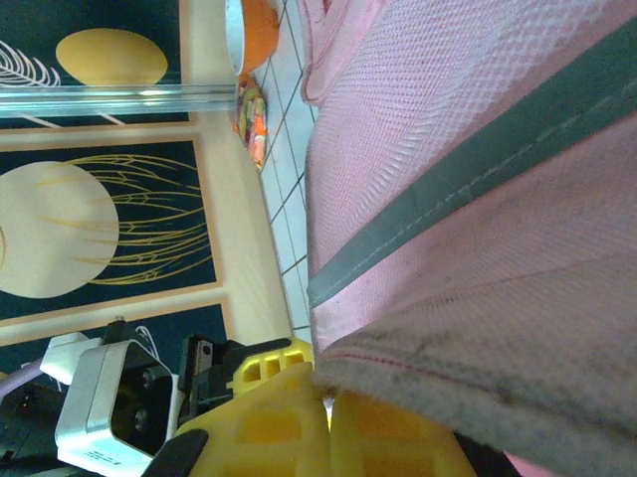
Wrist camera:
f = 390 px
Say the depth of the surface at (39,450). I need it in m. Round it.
0.20 m
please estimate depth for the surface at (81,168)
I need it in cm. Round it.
75 cm
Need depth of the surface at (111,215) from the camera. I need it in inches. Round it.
30 in
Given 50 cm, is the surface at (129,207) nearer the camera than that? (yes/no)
No
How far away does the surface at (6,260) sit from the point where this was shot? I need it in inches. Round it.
27 in
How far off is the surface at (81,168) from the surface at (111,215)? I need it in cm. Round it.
11 cm
